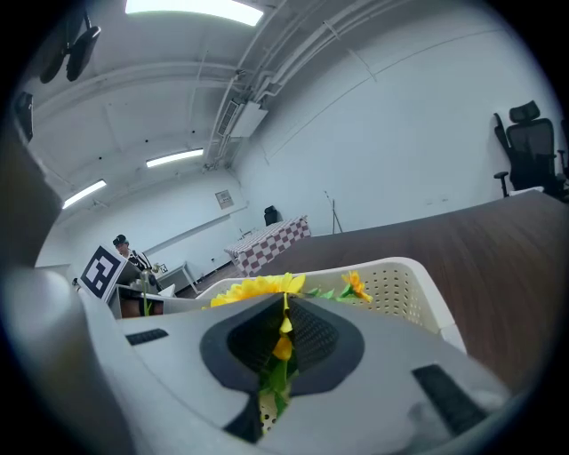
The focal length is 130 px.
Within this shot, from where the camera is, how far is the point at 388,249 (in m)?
0.332

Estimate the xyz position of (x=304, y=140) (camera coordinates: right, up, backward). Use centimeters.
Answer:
(30.9, 141.2, -205.2)

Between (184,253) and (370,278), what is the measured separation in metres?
4.063

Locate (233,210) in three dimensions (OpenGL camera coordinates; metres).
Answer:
(-1.627, 0.420, -3.938)

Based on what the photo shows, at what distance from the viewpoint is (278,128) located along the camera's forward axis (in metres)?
2.273

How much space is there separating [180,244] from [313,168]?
3.660 meters

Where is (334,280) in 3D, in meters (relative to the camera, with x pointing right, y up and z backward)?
(0.059, -0.070, -0.152)

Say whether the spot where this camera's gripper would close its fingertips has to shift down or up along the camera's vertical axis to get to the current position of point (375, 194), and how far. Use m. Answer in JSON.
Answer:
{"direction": "up", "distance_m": 0.468}

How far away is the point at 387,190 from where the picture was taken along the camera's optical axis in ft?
4.980

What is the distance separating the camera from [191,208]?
3213 millimetres

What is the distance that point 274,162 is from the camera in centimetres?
272.4

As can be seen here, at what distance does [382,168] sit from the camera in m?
1.446

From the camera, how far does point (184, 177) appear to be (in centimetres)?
311.9

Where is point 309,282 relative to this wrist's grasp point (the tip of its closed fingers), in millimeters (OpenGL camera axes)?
(39, -26, -65)

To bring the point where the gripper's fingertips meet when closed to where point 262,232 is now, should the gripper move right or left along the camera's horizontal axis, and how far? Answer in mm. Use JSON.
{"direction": "left", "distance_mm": 324}

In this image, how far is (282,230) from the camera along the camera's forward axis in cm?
146.6

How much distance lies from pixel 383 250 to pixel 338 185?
6.161 feet

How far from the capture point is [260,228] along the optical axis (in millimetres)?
4259

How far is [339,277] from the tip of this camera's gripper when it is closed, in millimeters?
82

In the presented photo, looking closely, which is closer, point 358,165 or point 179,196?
point 358,165

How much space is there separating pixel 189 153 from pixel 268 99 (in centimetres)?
183.7

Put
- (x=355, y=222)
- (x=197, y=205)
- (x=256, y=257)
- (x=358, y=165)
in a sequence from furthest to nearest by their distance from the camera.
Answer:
(x=197, y=205), (x=355, y=222), (x=358, y=165), (x=256, y=257)

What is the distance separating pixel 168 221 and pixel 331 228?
3.921 m

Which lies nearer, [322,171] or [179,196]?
[322,171]

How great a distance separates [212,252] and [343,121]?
4.152 metres

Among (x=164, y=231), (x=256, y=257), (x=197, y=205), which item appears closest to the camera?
(x=256, y=257)
